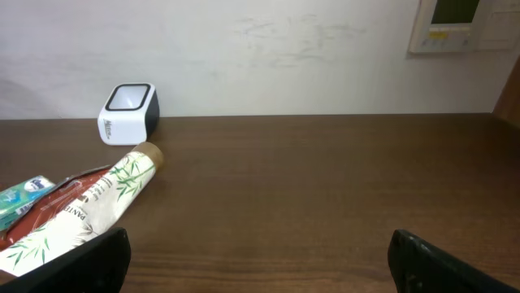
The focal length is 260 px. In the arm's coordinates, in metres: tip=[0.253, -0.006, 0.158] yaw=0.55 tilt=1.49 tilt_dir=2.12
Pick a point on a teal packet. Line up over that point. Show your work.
Teal packet: at (19, 198)
Going straight down, the gripper lands: below the image
Error right in the image ≈ -0.312 m
Error up in the image ≈ 0.191 m
Image right, in the arm's axes = (cos(yaw), sin(yaw)) = (cos(0.55), sin(0.55)) = (0.853, 0.523)
Image up, in the arm's axes = (-sin(yaw), cos(yaw)) = (-0.523, 0.853)
Move = error right × image right + error up × image up = -0.312 × (0.853, 0.523) + 0.191 × (-0.523, 0.853) = (-0.366, 0.000) m
Goal = tip + move = (0.253, -0.006) + (-0.366, 0.000) = (-0.113, -0.006) m
Distance to move = √((-0.366)² + 0.000²) = 0.366 m
Lined up before the move (within 0.02 m)? 0.366 ≥ 0.02, so no
